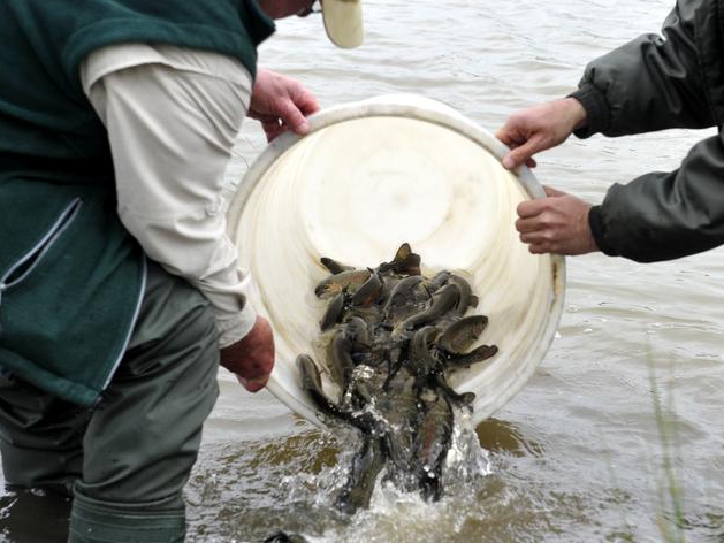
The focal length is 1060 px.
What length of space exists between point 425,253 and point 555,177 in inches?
109

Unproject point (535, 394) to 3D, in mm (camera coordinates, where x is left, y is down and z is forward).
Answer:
(-755, 532, 4595)

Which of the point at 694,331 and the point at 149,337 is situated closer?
the point at 149,337

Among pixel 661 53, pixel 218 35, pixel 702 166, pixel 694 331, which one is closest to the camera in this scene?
pixel 218 35

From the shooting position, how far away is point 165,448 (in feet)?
8.65

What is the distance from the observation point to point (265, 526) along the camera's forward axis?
348 cm

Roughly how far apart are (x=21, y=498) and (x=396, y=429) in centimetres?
129

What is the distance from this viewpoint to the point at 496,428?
4275 mm

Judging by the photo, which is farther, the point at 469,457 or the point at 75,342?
the point at 469,457

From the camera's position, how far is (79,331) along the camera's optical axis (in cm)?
248

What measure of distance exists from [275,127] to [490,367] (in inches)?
47.0

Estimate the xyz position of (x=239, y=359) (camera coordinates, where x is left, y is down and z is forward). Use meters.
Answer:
(0.35, 0.25, 3.03)

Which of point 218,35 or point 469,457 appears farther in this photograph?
point 469,457

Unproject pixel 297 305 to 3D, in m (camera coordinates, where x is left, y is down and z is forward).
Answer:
(0.26, 0.14, 4.31)

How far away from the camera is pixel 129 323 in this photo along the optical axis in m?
2.54

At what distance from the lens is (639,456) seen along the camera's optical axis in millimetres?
4058

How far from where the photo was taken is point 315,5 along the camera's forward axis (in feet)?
9.03

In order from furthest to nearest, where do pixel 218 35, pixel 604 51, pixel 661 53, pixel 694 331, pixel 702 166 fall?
pixel 604 51 → pixel 694 331 → pixel 661 53 → pixel 702 166 → pixel 218 35

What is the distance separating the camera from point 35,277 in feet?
8.05

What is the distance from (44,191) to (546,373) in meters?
2.85

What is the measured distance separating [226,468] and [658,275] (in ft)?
9.81

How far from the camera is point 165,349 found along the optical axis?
266cm

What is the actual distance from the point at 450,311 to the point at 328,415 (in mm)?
725
